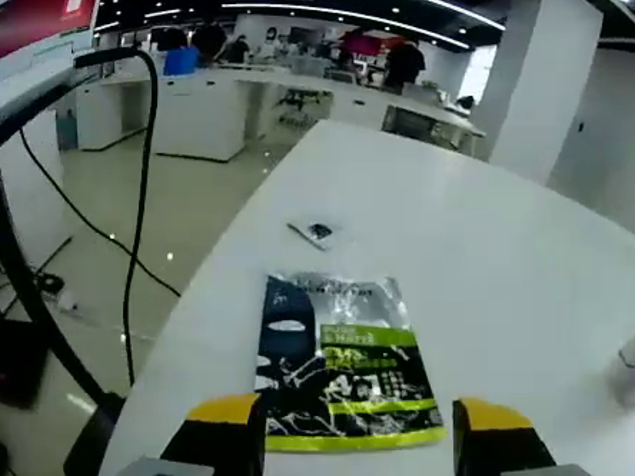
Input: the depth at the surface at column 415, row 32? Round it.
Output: Depth: 4.52 meters.
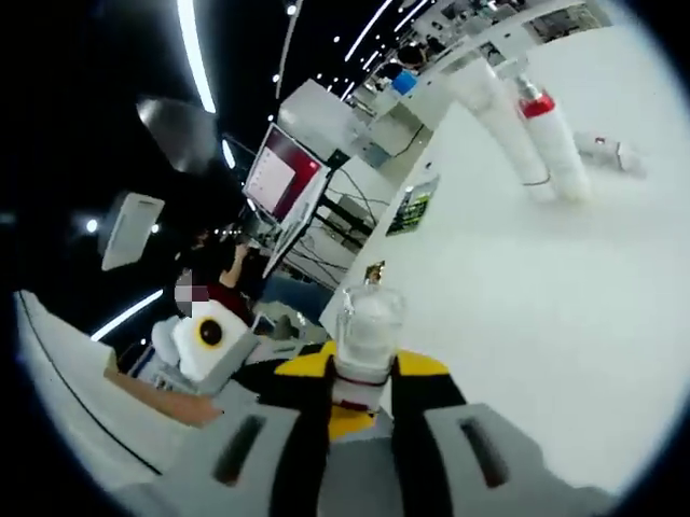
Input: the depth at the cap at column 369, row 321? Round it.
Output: Depth: 0.11 meters.
